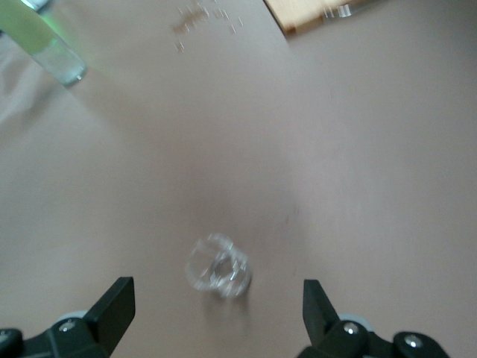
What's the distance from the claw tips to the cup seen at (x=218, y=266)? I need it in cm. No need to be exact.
Approximately 15 cm.
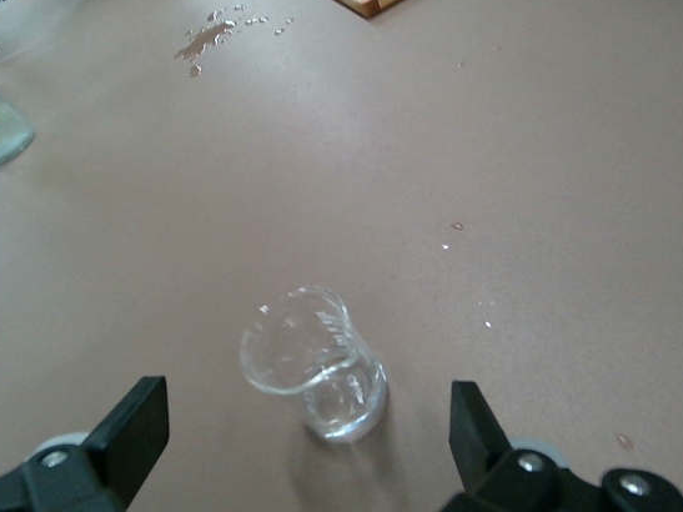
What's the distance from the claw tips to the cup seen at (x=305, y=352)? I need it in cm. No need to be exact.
Approximately 9 cm.
